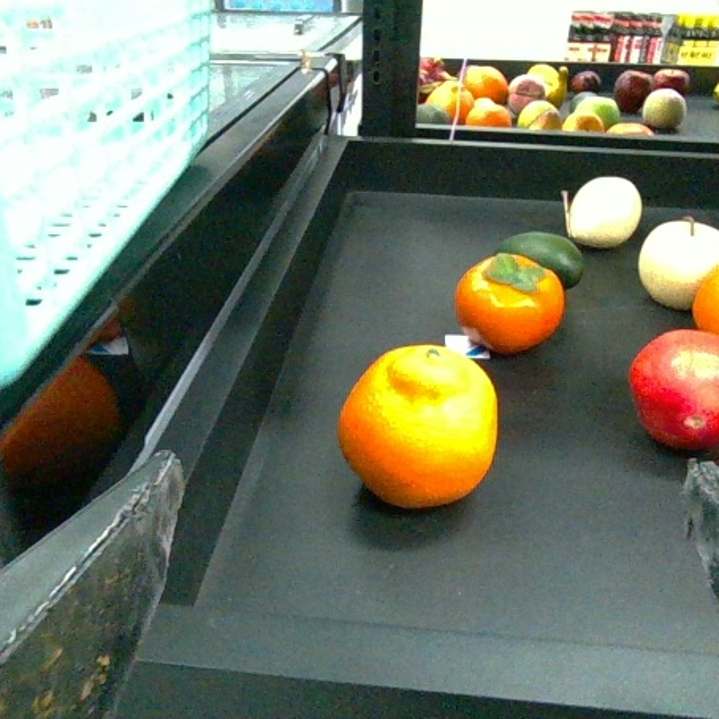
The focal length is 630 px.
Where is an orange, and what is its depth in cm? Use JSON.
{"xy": [420, 423], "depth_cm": 36.9}
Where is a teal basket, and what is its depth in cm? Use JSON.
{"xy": [30, 165], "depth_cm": 21.6}
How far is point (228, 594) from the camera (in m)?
0.349
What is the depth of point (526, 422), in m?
0.487
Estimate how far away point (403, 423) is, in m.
0.370
